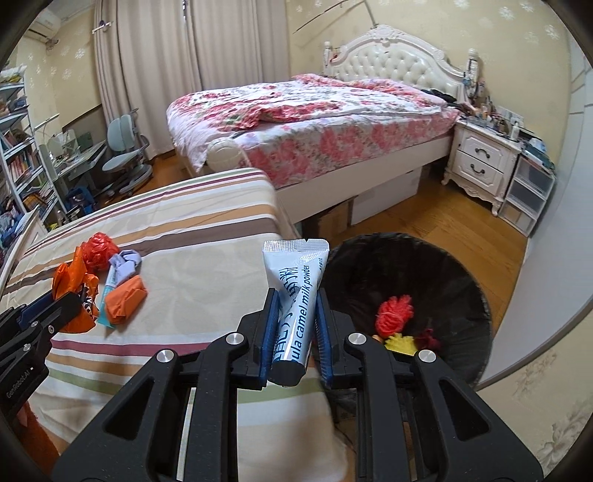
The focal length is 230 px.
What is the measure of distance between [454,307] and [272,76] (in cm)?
325.5

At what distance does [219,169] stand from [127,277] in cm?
42.1

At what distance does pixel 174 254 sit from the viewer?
0.784 ft

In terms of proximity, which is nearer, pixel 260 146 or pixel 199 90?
pixel 260 146

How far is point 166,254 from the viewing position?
0.782 feet

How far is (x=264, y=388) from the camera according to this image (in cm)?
13.7

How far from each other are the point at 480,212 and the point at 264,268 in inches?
66.94

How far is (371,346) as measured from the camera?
0.236ft

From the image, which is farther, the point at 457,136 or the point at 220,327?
the point at 457,136

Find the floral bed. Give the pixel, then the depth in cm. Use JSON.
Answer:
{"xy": [334, 122], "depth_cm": 72.2}

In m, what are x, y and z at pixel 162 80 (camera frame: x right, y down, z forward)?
(-1.529, -1.805, 1.779)

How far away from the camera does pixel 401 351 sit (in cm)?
27.1

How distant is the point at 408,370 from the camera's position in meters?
0.064

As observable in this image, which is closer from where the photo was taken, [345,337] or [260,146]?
[345,337]

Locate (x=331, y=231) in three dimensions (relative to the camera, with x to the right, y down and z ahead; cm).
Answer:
(16.3, -4.0, 109.7)

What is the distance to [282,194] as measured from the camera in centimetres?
76.7

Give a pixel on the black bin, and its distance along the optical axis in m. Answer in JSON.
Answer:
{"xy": [463, 282], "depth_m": 0.271}

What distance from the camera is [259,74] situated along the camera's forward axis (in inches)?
94.02

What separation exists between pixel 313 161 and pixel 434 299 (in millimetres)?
596
